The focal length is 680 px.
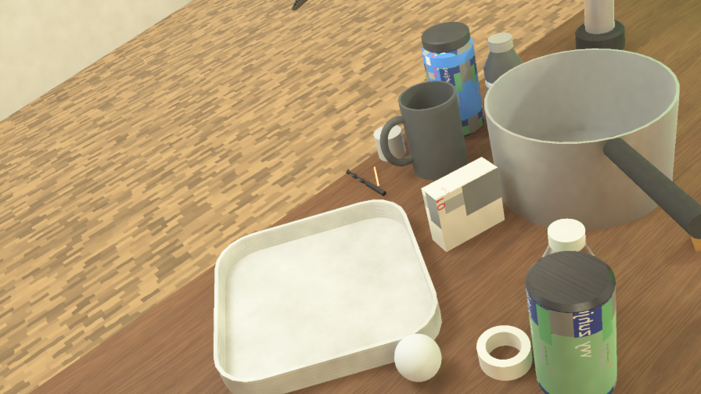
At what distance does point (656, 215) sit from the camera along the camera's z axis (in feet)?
2.384

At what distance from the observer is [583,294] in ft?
1.656

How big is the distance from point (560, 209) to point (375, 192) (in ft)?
0.804

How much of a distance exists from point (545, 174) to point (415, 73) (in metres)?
1.821

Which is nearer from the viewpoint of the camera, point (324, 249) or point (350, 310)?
point (350, 310)

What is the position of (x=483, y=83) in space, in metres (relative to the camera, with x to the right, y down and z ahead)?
(0.201, -0.173, 1.039)

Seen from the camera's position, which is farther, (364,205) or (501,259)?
(364,205)

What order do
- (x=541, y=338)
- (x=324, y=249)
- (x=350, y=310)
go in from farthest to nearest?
1. (x=324, y=249)
2. (x=350, y=310)
3. (x=541, y=338)

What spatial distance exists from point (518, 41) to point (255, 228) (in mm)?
1218

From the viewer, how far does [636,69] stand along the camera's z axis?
2.572ft

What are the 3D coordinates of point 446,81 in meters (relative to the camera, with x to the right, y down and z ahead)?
(0.123, -0.149, 0.881)

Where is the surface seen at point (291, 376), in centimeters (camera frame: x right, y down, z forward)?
(-5.5, 16.8, 64.2)

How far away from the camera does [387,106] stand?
91.58 inches

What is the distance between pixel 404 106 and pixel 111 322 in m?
1.239

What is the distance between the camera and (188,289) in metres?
0.812

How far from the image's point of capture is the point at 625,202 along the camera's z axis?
71.0 centimetres

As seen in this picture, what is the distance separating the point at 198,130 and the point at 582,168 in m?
2.014

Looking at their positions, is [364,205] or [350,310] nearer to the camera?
[350,310]

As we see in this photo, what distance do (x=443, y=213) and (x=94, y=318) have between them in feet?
4.428

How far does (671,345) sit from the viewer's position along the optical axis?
59.5cm

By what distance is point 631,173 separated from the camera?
1.986 feet

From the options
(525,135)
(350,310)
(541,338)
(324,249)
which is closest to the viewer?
(541,338)

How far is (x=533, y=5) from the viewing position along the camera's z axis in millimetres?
2701
